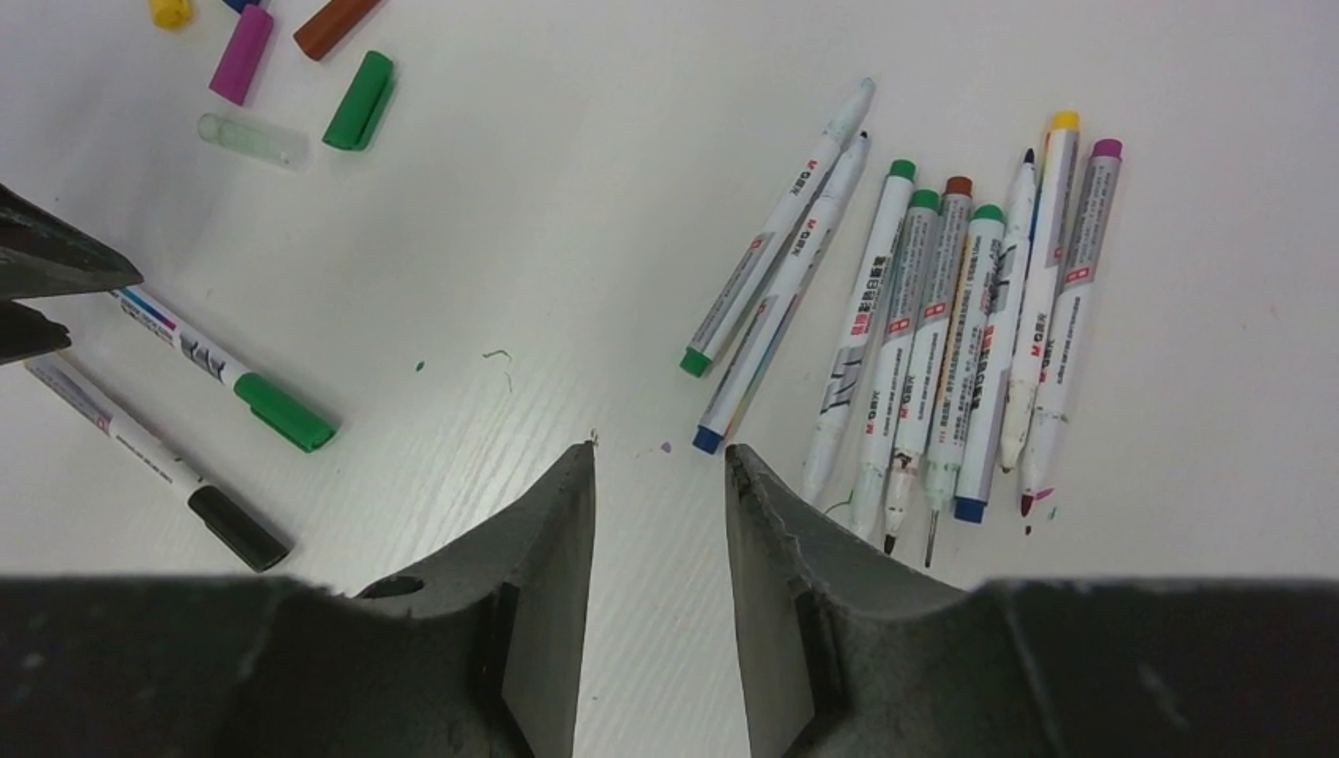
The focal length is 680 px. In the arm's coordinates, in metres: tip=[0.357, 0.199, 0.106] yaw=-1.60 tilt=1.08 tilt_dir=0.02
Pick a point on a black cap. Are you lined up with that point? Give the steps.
Black cap: pixel (234, 528)
Spot straight below the gripper: (686, 478)
Offset right in the image ≈ -0.168 m
Offset up in the image ≈ -0.017 m
Image right, in the arm's axes = (cos(yaw), sin(yaw)) = (cos(-1.60), sin(-1.60)) = (-0.029, -1.000)
Image up, in the arm's axes = (-sin(yaw), cos(yaw)) = (1.000, -0.029)
Move = offset right * image right + offset up * image up = -0.168 * (-0.029, -1.000) + (-0.017) * (1.000, -0.029) = (-0.012, 0.168) m
New position = tip + move = (0.357, 0.199) + (-0.012, 0.168) = (0.345, 0.367) m
Distance to move = sqrt((-0.012)^2 + 0.168^2) = 0.168 m
Lined up (within 0.02 m)? 0.168 >= 0.02, so no
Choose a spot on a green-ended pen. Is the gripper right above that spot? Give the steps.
Green-ended pen: pixel (277, 409)
Spot straight below the gripper: (686, 478)
Offset right in the image ≈ -0.153 m
Offset up in the image ≈ 0.027 m
Image right, in the arm's axes = (cos(yaw), sin(yaw)) = (cos(-1.60), sin(-1.60)) = (-0.029, -1.000)
Image up, in the arm's axes = (-sin(yaw), cos(yaw)) = (1.000, -0.029)
Move = offset right * image right + offset up * image up = -0.153 * (-0.029, -1.000) + 0.027 * (1.000, -0.029) = (0.031, 0.152) m
New position = tip + move = (0.357, 0.199) + (0.031, 0.152) = (0.388, 0.351) m
Distance to move = sqrt(0.031^2 + 0.152^2) = 0.155 m
Lined up (within 0.02 m)? 0.155 >= 0.02, so no
